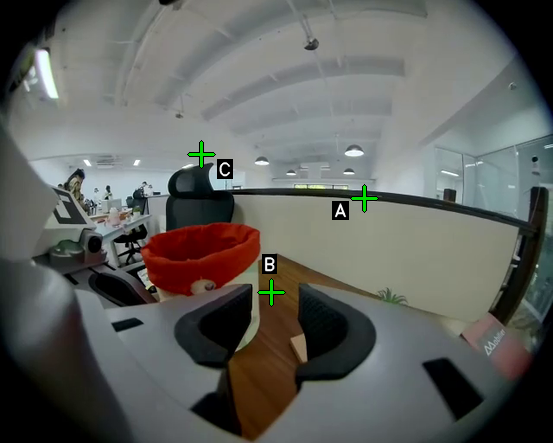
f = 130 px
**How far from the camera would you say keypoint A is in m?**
approx. 0.38 m

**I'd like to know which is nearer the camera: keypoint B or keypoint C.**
keypoint B

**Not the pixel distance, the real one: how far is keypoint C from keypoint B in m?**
approx. 4.68 m

